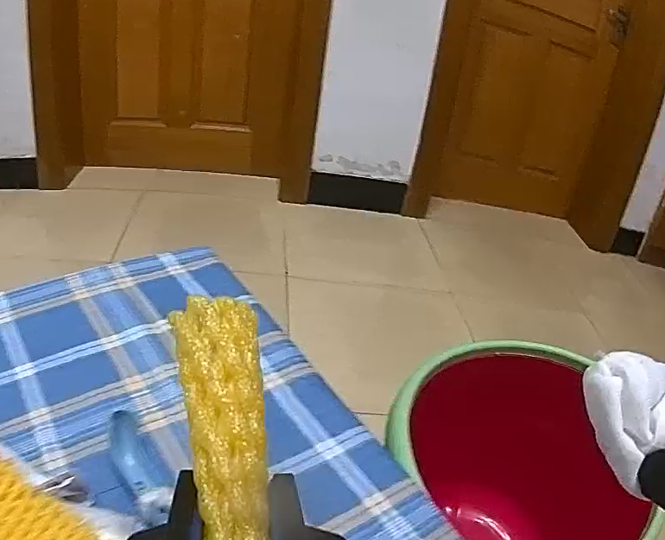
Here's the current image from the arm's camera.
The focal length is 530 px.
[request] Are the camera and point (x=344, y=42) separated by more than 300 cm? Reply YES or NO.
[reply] NO
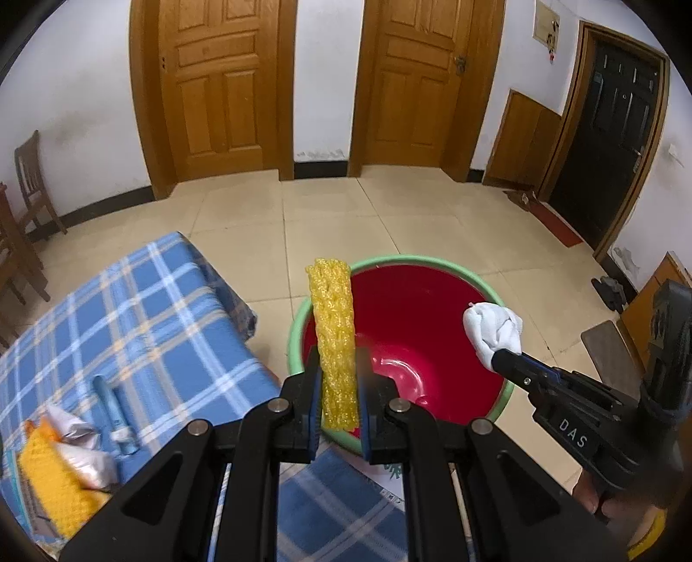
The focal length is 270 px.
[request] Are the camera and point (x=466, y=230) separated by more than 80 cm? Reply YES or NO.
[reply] YES
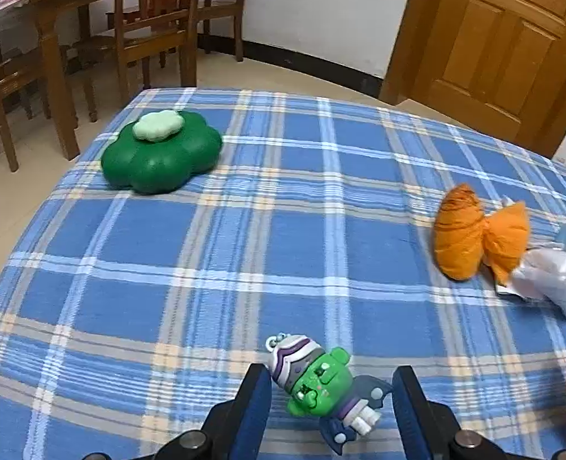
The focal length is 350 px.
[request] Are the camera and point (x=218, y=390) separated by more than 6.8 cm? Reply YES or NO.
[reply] YES
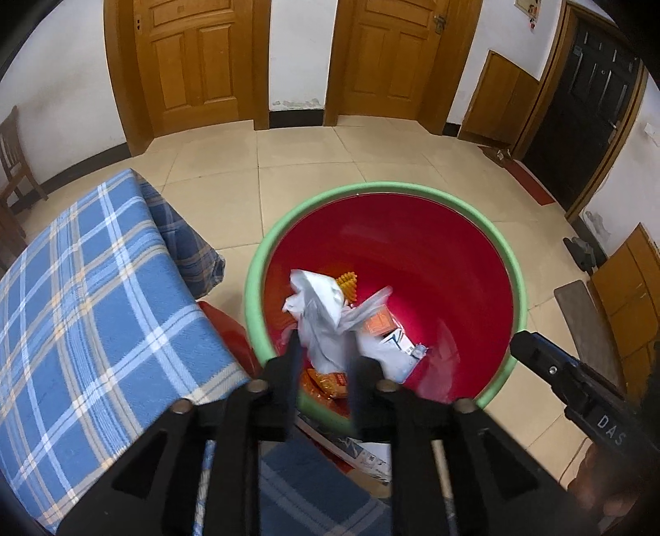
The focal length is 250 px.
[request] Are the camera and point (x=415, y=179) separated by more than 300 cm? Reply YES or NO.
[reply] NO
